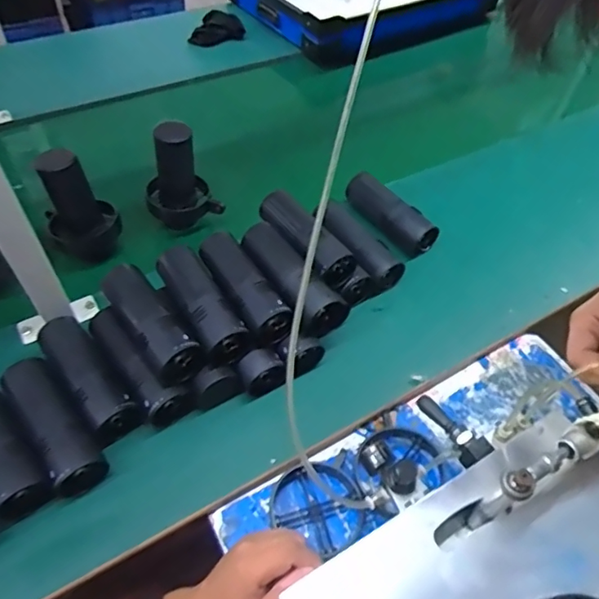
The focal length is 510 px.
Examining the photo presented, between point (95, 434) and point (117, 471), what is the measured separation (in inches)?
1.88

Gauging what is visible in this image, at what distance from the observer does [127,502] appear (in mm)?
563

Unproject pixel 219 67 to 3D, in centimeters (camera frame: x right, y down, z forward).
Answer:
(-19.8, -57.2, 125.4)

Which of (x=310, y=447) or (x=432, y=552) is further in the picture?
(x=310, y=447)

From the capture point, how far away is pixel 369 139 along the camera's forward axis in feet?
3.835

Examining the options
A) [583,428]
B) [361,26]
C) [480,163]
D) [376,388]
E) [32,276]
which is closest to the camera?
[583,428]

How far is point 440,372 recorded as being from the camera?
0.664 metres

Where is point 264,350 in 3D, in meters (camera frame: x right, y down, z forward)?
(-0.043, 0.061, 0.613)

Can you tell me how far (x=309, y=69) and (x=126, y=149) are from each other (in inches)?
18.41

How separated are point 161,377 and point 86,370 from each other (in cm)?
9.2

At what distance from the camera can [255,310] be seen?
59.8cm

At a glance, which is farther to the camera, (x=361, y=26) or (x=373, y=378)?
(x=361, y=26)

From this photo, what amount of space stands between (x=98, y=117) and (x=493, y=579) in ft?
3.429

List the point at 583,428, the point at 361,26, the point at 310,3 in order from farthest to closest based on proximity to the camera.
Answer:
the point at 310,3 > the point at 361,26 > the point at 583,428

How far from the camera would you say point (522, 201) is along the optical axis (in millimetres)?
842

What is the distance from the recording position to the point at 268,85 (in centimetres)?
119.8

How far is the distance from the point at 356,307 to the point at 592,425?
372 millimetres

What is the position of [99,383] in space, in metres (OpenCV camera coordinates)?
(-0.228, 0.095, 0.580)

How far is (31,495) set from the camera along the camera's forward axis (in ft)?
1.724

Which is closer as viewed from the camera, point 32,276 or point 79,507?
point 79,507

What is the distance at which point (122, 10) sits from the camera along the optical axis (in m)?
2.242

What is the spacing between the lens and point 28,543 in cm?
52.5

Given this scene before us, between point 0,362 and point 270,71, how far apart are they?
0.890 metres
